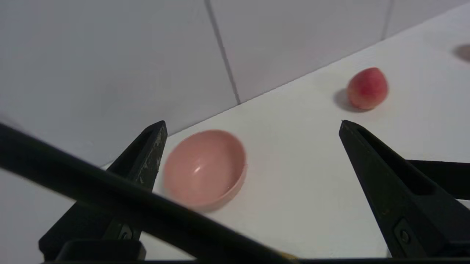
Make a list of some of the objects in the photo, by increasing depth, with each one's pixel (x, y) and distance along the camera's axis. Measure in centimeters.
1. red peach: [368, 88], 43.8 cm
2. pink bowl: [207, 169], 47.3 cm

